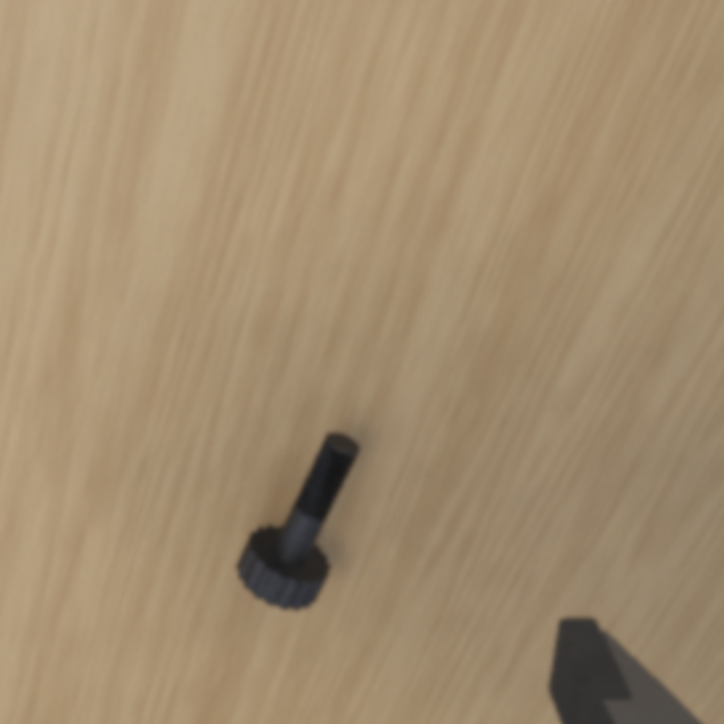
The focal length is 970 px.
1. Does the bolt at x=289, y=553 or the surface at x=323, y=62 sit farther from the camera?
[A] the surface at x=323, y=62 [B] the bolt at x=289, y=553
B
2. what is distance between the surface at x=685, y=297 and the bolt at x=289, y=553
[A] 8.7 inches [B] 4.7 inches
B
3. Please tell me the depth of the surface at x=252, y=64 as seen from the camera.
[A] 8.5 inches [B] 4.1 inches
A
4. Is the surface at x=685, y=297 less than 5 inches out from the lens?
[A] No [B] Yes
A
